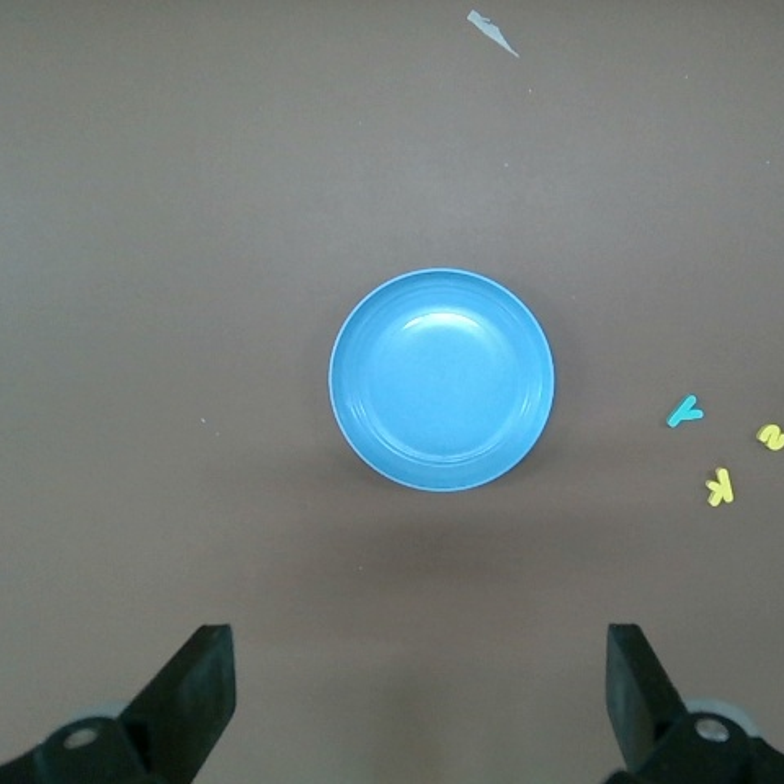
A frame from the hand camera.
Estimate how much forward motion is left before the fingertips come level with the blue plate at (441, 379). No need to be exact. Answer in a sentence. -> Moving straight along its axis, the tool tip reaches the level of the blue plate at (441, 379) after 42 centimeters.
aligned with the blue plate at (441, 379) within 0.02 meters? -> nope
